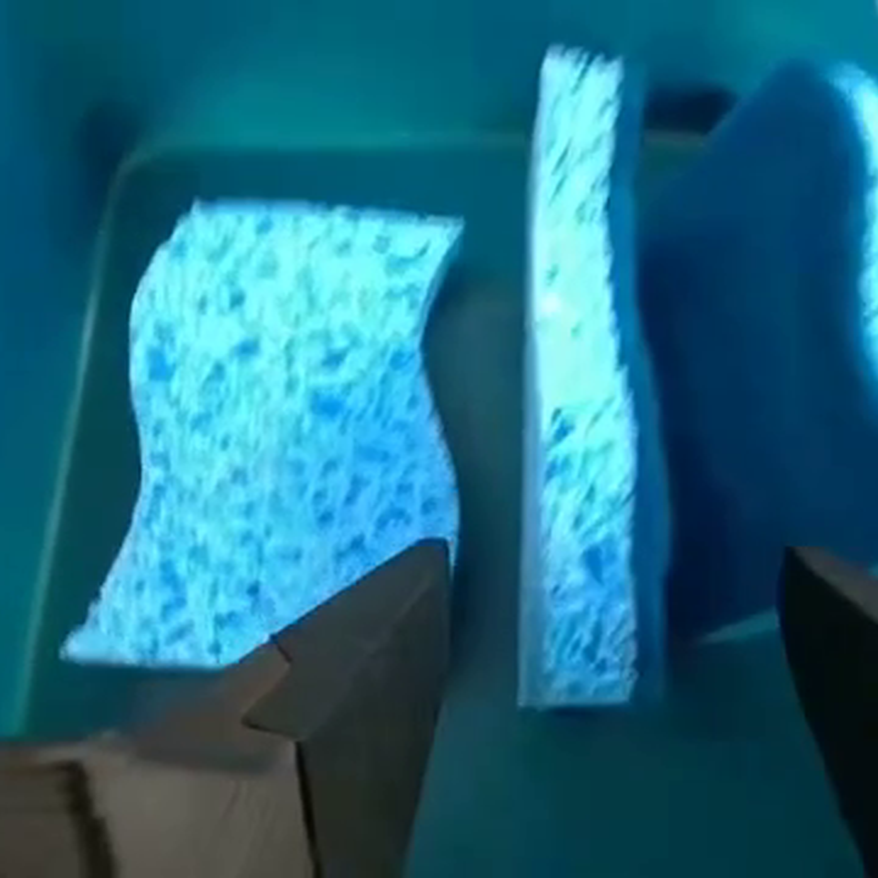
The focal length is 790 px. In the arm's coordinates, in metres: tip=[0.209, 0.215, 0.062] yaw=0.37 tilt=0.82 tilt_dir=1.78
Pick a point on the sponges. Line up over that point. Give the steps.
Sponges: at (271, 425)
Going straight down, the gripper lands at: (617, 595)
Error right in the picture ≈ -0.062 m
Error up in the picture ≈ 0.043 m
Picture right, in the arm's axes = (cos(yaw), sin(yaw)) = (cos(0.37), sin(0.37)) = (0.932, 0.362)
Picture up, in the arm's axes = (-sin(yaw), cos(yaw)) = (-0.362, 0.932)
Move = error right × picture right + error up × picture up = -0.062 × (0.932, 0.362) + 0.043 × (-0.362, 0.932) = (-0.073, 0.018) m
Target = tip + move = (0.209, 0.215) + (-0.073, 0.018) = (0.136, 0.233) m
Distance to move = √((-0.073)² + 0.018²) = 0.075 m
Lined up to begin with (within 0.02 m)? 0.075 ≥ 0.02, so no
